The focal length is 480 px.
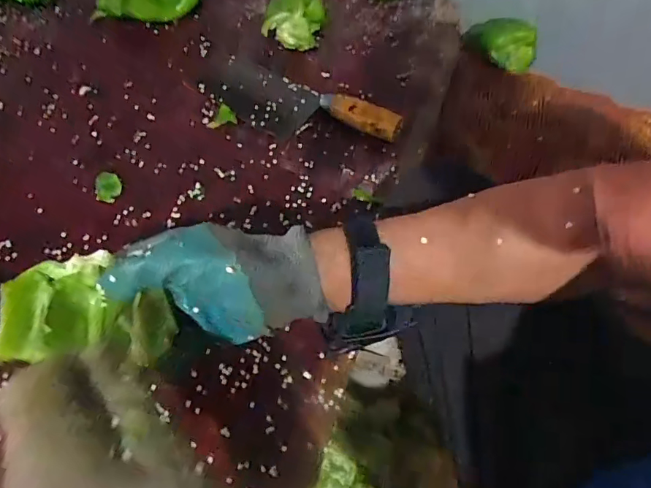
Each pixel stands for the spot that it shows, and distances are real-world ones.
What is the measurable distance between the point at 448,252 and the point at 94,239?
0.35m

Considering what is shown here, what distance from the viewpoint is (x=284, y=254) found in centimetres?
28.4

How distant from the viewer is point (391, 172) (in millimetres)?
530

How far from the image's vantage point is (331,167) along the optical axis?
529 millimetres

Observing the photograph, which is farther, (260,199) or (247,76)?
(247,76)

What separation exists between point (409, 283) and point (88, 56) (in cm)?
51.4

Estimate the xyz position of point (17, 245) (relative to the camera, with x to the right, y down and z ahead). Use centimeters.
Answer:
(-29.9, 0.2, 46.6)

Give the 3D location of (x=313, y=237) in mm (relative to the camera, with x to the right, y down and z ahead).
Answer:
(-8, -4, 295)

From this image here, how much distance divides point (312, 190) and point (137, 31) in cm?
32.8

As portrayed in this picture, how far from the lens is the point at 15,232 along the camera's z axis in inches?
18.65

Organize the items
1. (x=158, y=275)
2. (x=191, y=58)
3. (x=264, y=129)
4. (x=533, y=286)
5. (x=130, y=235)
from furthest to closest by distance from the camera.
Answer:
1. (x=191, y=58)
2. (x=264, y=129)
3. (x=130, y=235)
4. (x=533, y=286)
5. (x=158, y=275)

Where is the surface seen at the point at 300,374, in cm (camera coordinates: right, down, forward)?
(-2.1, 11.2, 41.2)

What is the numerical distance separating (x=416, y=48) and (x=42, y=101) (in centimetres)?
46.6

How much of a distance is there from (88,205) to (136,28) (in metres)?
0.27

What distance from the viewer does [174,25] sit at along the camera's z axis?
62.0 cm

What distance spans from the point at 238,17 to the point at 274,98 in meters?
0.15

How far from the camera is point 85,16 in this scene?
63.6cm

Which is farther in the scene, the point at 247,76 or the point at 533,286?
the point at 247,76

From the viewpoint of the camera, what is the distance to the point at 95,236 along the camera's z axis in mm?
474

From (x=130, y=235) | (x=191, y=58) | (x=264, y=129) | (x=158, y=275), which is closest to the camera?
(x=158, y=275)

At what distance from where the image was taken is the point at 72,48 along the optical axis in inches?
23.57

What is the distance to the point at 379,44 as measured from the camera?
61.9cm

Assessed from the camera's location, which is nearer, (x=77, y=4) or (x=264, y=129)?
(x=264, y=129)
